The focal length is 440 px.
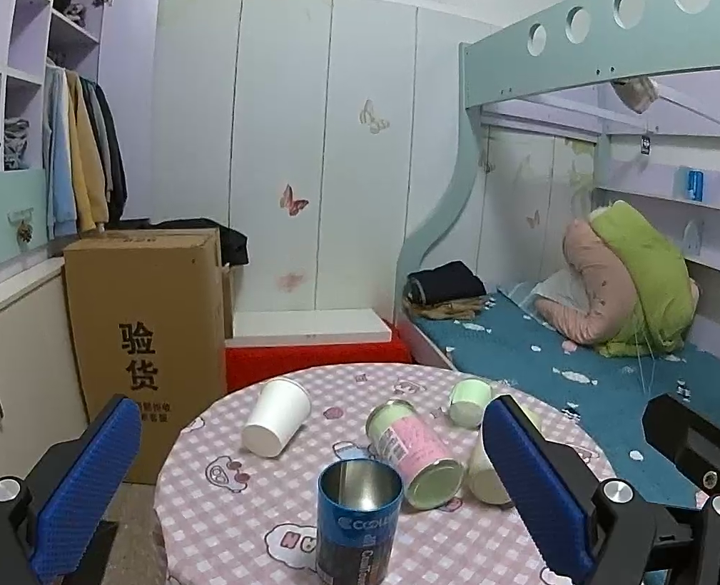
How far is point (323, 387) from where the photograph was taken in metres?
0.689

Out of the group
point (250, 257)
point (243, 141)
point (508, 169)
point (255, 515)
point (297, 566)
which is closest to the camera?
point (297, 566)

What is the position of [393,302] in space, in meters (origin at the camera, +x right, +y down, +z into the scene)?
(0.161, 0.046, 2.097)

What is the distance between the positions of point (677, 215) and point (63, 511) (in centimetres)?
217.0

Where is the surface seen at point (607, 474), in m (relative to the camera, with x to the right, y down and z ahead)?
(0.322, 0.232, 0.460)

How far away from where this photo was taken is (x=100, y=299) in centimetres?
108.4

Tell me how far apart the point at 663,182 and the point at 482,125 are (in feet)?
3.098

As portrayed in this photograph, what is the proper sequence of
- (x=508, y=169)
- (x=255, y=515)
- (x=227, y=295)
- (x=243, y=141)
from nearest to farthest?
(x=255, y=515)
(x=227, y=295)
(x=243, y=141)
(x=508, y=169)

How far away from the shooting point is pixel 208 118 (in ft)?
5.455

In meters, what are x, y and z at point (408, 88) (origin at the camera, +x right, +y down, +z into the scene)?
(0.238, -0.917, 1.832)

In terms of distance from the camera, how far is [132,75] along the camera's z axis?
145.3 cm

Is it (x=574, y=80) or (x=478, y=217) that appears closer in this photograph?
(x=574, y=80)

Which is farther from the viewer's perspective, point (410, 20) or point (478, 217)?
point (478, 217)

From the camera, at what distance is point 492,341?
5.325ft

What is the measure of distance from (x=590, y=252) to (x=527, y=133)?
28.82 inches

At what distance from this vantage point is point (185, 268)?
1.114 meters

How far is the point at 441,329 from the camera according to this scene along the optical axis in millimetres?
1720

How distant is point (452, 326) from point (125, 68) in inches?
67.91

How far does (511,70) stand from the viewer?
1.458 metres

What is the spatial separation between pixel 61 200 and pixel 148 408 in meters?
0.705

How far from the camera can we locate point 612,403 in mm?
1165

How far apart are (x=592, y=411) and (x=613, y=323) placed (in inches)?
20.17

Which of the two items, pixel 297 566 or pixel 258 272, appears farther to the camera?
pixel 258 272
